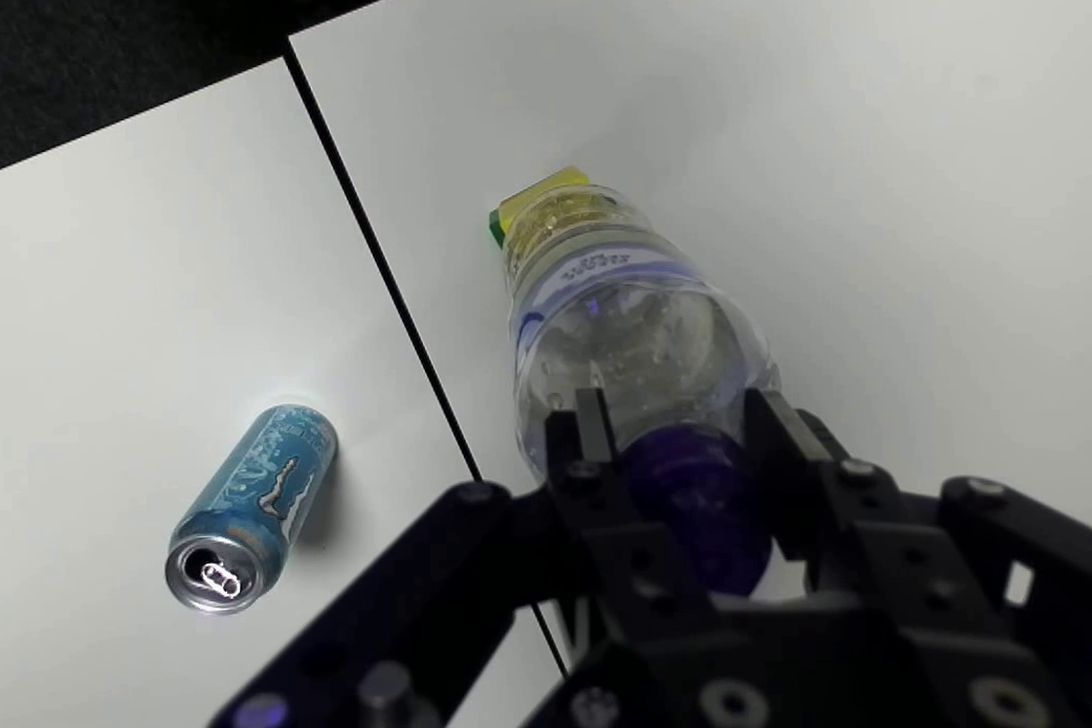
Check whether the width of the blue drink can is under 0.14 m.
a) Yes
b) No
a) Yes

